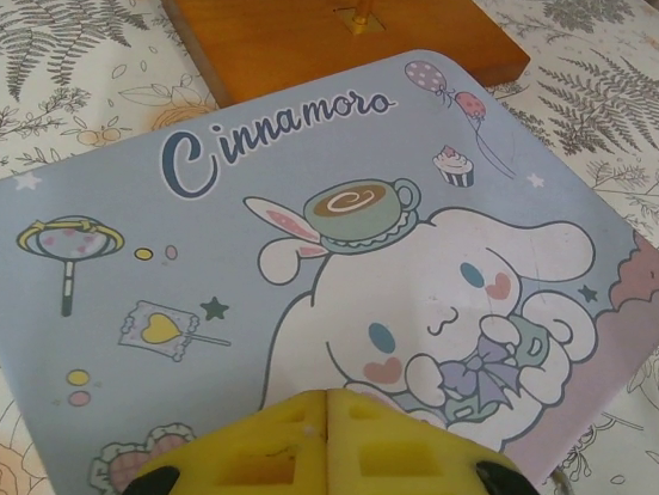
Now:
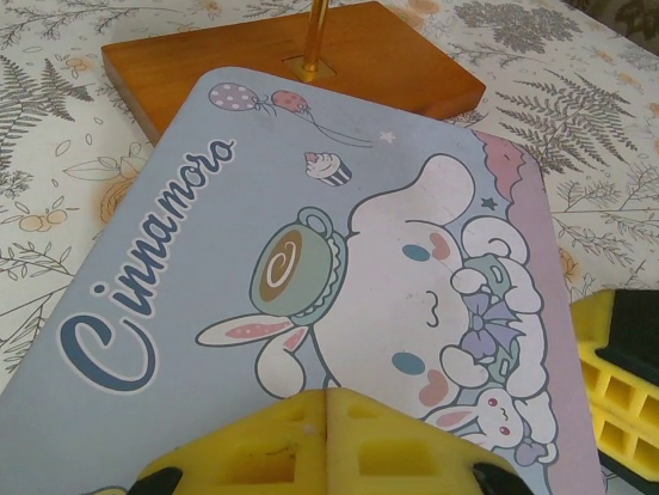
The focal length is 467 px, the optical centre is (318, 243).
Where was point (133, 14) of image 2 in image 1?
out of view
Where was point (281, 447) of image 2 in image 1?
on the gripper
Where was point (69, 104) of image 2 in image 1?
[126, 30]
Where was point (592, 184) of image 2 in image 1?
[622, 167]
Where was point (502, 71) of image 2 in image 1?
[547, 46]
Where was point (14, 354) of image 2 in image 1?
hidden
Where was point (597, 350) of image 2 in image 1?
moved
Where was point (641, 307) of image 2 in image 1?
moved
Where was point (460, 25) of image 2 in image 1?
out of view
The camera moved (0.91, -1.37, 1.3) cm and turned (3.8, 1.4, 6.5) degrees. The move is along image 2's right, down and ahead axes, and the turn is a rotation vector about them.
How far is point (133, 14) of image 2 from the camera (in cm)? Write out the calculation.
Match in image 1: out of view, so can't triangulate
Depth: about 32.2 cm
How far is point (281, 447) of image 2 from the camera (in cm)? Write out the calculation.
Match in image 1: it moves with the camera, so can't triangulate
Depth: about 7.2 cm
